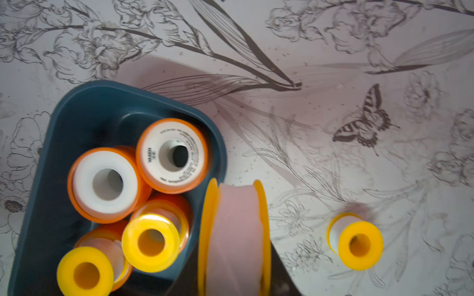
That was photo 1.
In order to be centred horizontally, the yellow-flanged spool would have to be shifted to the left.
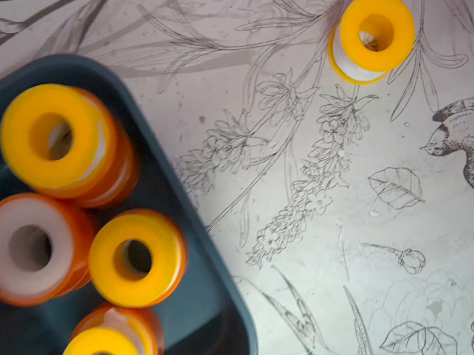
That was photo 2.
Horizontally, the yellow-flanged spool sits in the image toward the left.
